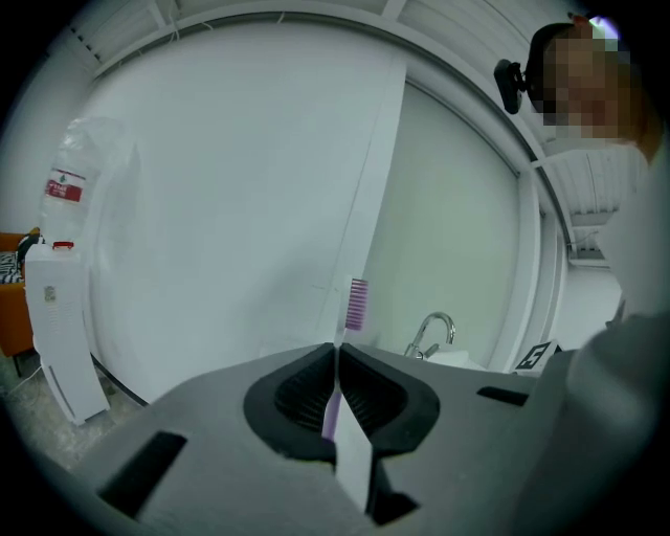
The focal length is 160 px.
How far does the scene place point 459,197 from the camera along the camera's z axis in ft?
2.56

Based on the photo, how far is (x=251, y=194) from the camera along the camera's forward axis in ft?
1.42

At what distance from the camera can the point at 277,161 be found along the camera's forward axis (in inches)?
17.40

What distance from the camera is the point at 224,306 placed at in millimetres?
433

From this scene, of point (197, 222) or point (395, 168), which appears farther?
point (395, 168)

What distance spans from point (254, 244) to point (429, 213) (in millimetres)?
814

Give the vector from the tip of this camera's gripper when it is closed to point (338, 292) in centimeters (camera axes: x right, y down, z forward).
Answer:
(-0.1, 2.8, 38.7)

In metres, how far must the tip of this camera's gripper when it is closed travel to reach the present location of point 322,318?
0.40

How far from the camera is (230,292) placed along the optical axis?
436 millimetres

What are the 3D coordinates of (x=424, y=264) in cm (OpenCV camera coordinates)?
(44.0, -1.3, 73.2)

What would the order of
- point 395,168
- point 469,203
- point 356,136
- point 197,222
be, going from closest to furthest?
point 197,222, point 356,136, point 395,168, point 469,203

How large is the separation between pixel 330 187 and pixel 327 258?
0.23 m

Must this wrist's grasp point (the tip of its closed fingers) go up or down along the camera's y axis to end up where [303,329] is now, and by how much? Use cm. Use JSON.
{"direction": "down", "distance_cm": 14.7}

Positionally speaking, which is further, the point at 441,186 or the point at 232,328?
the point at 441,186

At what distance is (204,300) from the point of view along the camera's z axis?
420mm

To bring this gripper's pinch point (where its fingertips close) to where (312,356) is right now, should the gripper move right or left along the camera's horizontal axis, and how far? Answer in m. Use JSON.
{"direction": "left", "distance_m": 0.022}

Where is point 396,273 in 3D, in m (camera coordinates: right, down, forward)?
(0.274, 0.031, 0.700)

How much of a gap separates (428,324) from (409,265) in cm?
30.3

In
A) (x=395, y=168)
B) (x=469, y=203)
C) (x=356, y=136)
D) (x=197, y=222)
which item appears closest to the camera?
(x=197, y=222)

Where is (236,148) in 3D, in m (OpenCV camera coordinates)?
(-0.345, -0.408, 0.412)

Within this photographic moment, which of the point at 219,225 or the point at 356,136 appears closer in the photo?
the point at 219,225

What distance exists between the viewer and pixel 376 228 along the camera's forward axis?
674 mm

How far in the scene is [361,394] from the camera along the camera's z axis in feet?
0.24

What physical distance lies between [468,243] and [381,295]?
67.9 cm

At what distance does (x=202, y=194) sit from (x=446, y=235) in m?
1.11

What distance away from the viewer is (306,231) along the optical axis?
0.47 meters

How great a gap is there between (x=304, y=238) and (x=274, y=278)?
0.15 m
